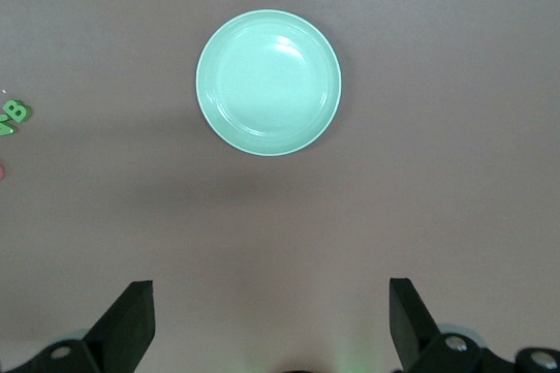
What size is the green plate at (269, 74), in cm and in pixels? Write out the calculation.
Actual size ≈ 19.7 cm
Opposite edges: (268, 9), (268, 155)
Size in pixels = 155 − 9 = 146 px
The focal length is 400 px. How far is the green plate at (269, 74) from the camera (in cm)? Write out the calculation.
Distance from the camera = focal length × actual size / size in pixels = 400 × 19.7 / 146 = 54.0 cm
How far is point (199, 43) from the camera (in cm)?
55.7
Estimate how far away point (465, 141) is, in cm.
57.9
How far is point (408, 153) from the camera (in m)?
0.58
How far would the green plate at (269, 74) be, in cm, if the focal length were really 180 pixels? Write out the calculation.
Distance from the camera = focal length × actual size / size in pixels = 180 × 19.7 / 146 = 24.3 cm
